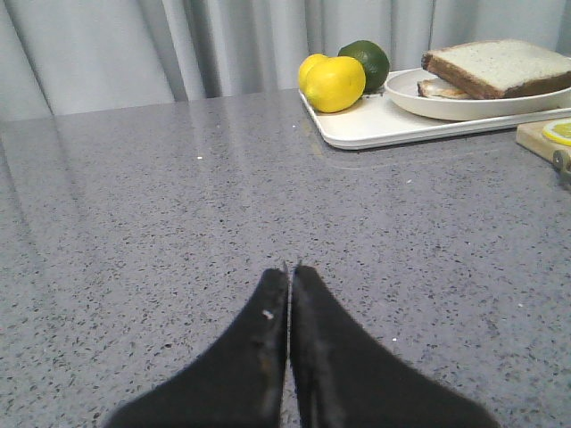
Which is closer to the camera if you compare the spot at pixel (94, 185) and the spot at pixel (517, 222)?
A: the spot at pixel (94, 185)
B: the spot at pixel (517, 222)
B
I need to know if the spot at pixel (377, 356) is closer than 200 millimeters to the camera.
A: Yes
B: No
A
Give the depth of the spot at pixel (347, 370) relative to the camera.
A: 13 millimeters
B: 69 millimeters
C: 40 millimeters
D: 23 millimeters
B
